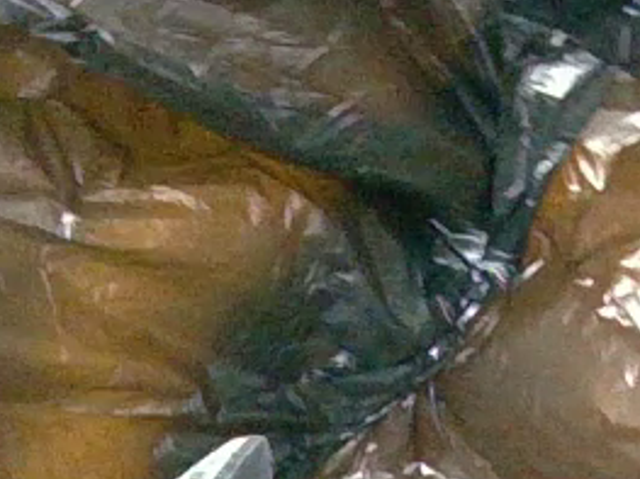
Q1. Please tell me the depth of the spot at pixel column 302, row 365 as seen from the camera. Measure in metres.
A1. 0.240 m.

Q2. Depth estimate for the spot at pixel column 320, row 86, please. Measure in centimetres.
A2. 20.2 cm.

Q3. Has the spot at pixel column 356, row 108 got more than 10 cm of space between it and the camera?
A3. Yep.

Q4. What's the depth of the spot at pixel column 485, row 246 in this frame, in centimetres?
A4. 24.9 cm.

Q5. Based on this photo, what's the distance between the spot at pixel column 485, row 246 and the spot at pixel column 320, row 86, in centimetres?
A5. 7.2 cm.

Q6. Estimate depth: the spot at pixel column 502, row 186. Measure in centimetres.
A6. 24.1 cm.

